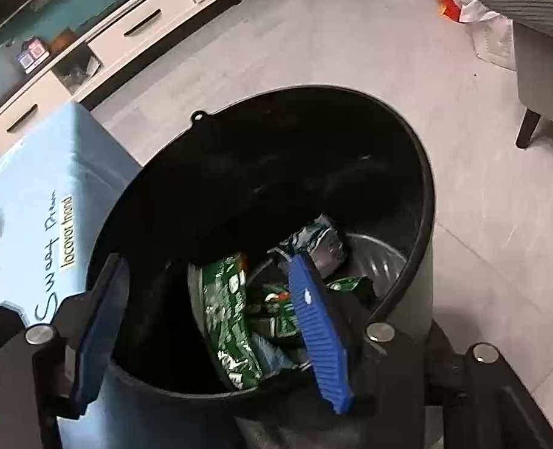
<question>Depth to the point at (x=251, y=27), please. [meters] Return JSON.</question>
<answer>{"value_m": 1.505}</answer>
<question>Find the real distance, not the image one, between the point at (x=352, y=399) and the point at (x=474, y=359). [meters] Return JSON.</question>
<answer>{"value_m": 0.032}</answer>
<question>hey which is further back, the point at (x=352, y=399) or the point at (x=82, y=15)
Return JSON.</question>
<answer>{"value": "point at (x=82, y=15)"}</answer>
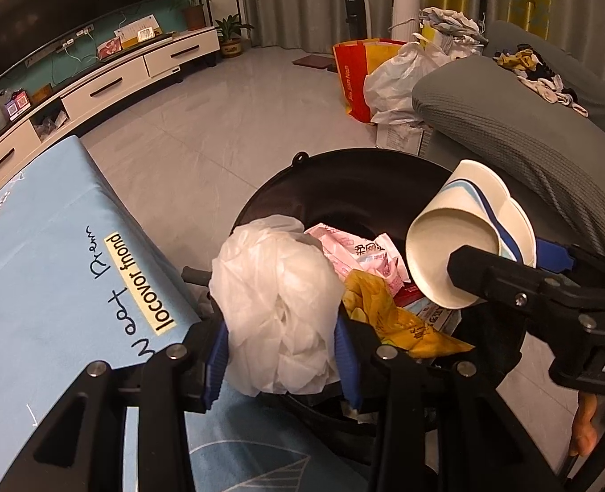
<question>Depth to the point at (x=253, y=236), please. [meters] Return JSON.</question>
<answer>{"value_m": 0.110}</answer>
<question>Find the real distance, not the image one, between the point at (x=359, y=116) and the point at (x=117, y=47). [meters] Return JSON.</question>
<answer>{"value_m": 1.707}</answer>
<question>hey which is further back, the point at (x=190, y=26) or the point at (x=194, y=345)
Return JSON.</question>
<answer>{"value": "point at (x=190, y=26)"}</answer>
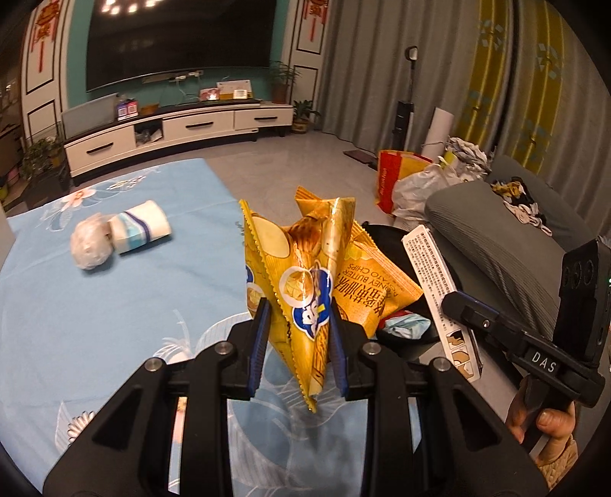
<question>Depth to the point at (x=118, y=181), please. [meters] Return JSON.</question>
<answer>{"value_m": 0.427}</answer>
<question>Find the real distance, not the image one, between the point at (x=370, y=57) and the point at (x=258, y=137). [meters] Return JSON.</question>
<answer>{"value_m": 1.393}</answer>
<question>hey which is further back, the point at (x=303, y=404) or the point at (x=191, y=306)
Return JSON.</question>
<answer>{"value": "point at (x=191, y=306)"}</answer>
